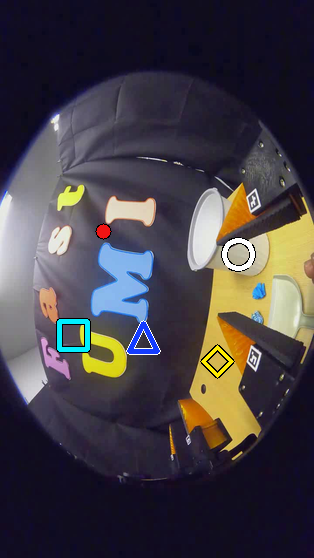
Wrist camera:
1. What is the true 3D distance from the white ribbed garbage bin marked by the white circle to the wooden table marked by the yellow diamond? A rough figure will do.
Approximately 45 cm
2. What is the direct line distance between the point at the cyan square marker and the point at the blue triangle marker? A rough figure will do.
Approximately 45 cm
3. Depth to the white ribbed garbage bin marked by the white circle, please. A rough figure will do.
Approximately 27 cm
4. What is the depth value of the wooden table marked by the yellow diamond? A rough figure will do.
Approximately 46 cm
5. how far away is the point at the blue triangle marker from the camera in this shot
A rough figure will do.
Approximately 61 cm
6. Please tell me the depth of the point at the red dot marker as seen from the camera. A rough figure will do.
Approximately 61 cm
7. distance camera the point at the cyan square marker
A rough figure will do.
Approximately 57 cm
